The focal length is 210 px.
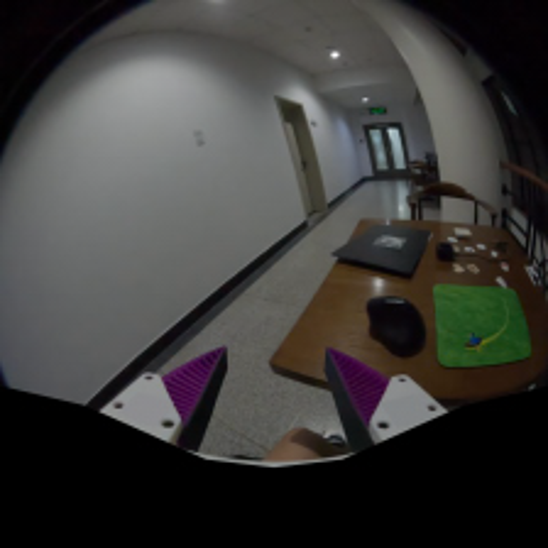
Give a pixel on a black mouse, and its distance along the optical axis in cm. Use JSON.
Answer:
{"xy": [397, 321], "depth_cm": 26.9}

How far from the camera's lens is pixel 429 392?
18.9cm

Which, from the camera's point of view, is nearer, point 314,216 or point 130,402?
point 130,402

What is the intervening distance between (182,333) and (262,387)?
3.054 feet

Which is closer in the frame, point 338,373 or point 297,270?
point 338,373

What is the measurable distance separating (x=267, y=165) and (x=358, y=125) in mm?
4949

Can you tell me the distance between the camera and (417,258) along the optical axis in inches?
17.55

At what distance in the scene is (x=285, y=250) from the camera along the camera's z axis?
2.68 metres

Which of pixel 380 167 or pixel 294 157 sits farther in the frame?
pixel 380 167

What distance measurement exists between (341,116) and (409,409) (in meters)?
6.18

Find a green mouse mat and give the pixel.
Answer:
[490,321]

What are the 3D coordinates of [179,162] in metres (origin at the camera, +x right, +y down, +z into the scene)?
(-0.756, -0.884, 1.425)

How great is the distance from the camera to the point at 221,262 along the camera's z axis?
1962 mm

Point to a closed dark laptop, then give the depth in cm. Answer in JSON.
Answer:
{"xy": [382, 248], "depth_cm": 53.5}

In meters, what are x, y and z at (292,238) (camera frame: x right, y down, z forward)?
(0.245, -0.475, 2.900)

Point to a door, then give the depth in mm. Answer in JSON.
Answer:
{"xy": [387, 145], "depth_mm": 4868}

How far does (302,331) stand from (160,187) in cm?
152.2

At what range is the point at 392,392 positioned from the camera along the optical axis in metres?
0.08

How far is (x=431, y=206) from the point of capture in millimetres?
3065

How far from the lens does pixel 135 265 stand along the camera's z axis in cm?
129.2

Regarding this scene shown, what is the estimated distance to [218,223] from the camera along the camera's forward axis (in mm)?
1872

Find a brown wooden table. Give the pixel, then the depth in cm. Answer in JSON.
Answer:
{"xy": [333, 314], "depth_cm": 38.9}
